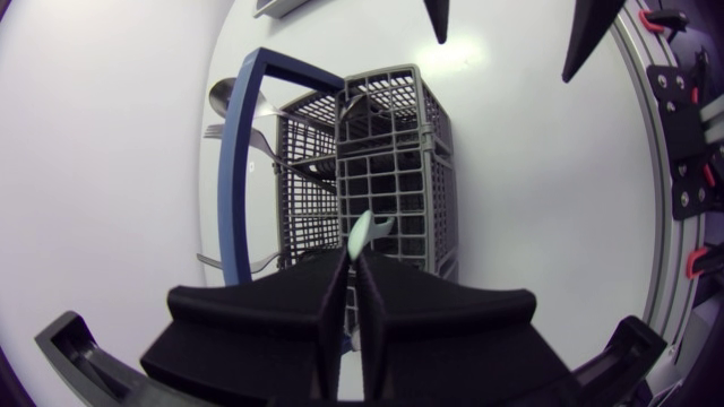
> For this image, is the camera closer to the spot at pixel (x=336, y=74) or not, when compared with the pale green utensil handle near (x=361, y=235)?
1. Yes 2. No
2
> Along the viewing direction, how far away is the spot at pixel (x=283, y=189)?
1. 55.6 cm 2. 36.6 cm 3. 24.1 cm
3
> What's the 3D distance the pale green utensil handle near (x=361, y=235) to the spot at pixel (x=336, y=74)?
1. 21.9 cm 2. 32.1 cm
2
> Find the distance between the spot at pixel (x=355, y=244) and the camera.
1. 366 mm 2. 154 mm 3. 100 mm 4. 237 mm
3
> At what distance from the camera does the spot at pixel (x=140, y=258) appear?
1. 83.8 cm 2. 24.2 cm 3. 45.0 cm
3
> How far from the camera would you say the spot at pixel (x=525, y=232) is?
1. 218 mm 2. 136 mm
1
